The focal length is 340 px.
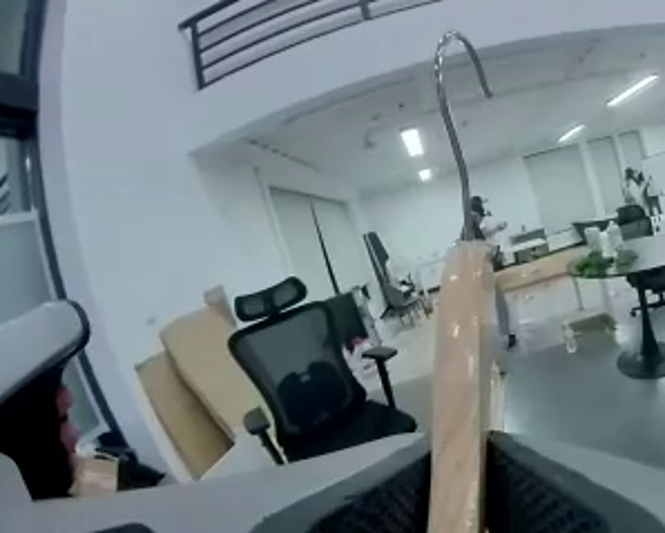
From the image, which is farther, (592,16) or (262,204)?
(262,204)

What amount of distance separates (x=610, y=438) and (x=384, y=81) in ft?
9.594

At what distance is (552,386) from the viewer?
6.175 feet

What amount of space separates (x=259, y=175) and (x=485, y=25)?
2782 mm

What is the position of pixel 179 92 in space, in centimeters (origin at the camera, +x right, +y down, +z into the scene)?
(-141.3, -147.1, 295.1)

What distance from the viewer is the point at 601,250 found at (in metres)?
1.488

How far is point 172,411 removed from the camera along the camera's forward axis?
2.074 meters

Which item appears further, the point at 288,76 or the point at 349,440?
the point at 288,76

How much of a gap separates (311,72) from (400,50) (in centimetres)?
72.2

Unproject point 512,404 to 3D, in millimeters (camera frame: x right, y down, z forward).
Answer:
(1135, 950, 1944)

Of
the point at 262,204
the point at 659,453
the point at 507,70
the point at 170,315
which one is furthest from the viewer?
the point at 262,204

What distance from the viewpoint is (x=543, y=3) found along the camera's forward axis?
1992mm

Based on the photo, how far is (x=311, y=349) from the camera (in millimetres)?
1808

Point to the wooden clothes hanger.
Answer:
(463, 360)

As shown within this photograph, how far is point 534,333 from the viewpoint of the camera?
2.985 meters

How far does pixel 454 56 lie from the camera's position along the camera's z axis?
233.2cm

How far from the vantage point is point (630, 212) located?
2.530 m

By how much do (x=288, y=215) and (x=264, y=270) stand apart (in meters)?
1.214
